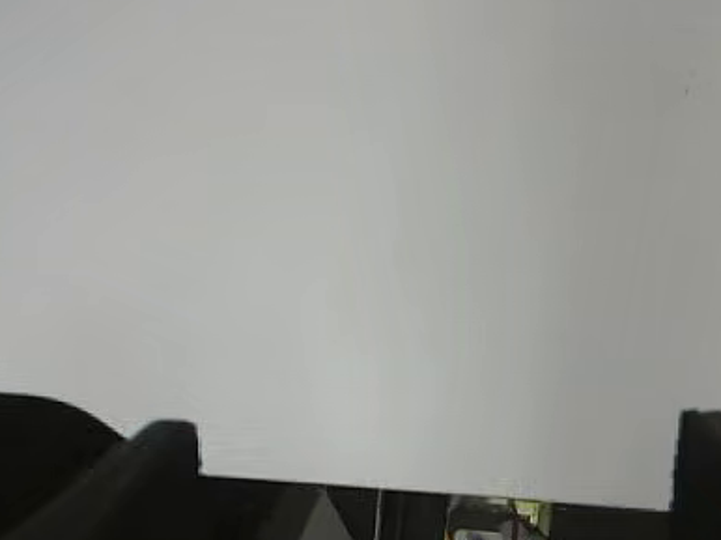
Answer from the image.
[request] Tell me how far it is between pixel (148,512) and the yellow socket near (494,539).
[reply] Around 97 centimetres.
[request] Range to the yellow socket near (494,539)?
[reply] I'd say 101 centimetres.
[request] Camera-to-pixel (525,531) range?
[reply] Estimated at 101 centimetres.
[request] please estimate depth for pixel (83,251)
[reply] Its depth is about 33 centimetres.
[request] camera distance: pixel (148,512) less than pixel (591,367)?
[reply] Yep
